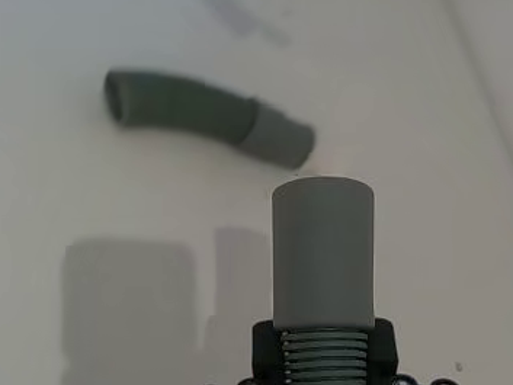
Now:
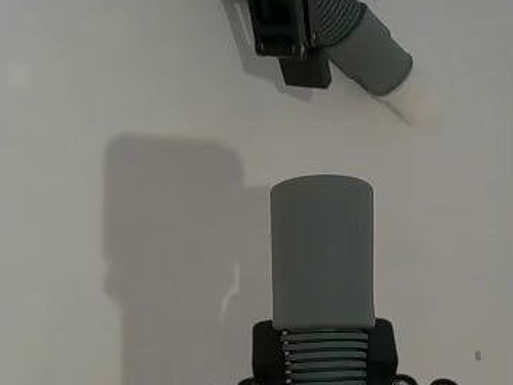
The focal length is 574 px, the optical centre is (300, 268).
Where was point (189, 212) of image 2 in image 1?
[149, 341]
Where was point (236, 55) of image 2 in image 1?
[147, 183]
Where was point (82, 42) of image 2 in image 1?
[2, 219]
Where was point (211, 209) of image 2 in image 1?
[168, 331]
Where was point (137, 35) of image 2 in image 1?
[51, 195]
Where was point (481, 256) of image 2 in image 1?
[423, 284]
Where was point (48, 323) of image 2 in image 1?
out of view
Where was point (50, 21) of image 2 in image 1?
out of view
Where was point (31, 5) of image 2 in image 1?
out of view
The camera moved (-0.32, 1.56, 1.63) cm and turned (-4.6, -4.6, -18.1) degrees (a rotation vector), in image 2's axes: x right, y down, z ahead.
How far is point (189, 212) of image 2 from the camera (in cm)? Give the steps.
Same point in image 1: (149, 341)
Lens distortion: small
Corrected for the turn = (149, 341) rotated by (4.6, 4.6, 18.1) degrees = (189, 252)
Shift in y = 252 - 212 = 40 px
Pixels from centre = 252 - 268 = -16 px
Depth = (focal length × move down - pixels from centre × move ahead) / shift = (574 × 1.56 - (-16) × 1.63) / 40 = (895.44 - (-26.08)) / 40 = 921.52 / 40 = 23.0 cm
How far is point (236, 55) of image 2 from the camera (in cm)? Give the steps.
Same point in image 1: (147, 183)
Lens distortion: small
Corrected for the turn = (147, 183) rotated by (4.6, 4.6, 18.1) degrees = (233, 101)
Shift in y = 101 - 55 = 46 px
Pixels from centre = 101 - 268 = -167 px
Depth = (focal length × move down - pixels from centre × move ahead) / shift = (574 × 1.56 - (-167) × 1.63) / 46 = (895.44 - (-272.21)) / 46 = 1167.65 / 46 = 25.4 cm
